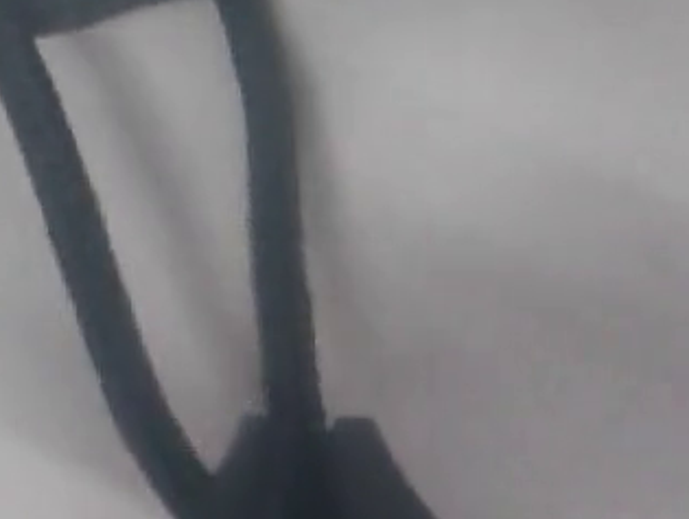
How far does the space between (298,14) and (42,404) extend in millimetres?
67

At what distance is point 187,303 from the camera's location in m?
0.14

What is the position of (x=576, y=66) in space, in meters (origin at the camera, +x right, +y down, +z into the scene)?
(0.027, -0.023, 0.126)

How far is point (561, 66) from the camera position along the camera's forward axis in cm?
12.7

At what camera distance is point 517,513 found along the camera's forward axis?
0.453 ft

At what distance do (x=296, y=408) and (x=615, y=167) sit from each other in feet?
0.16

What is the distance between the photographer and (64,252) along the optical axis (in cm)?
14.0

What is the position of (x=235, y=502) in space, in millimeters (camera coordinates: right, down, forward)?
(-10, 21, 95)

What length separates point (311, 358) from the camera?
13.8cm

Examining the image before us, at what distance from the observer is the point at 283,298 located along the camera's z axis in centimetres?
13.5

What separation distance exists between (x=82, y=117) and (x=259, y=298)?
0.115ft

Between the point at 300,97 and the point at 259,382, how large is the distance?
0.04 meters

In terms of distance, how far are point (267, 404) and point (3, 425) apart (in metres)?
0.04

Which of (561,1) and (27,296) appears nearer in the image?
(561,1)

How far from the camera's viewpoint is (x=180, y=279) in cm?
14.5

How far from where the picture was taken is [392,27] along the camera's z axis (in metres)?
0.13

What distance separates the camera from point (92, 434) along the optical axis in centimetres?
15.2

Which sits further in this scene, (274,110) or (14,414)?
(14,414)

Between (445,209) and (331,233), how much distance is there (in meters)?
0.01

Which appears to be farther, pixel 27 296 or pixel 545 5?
pixel 27 296

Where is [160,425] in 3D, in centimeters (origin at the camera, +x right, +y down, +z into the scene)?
(-2.4, 2.2, 14.2)
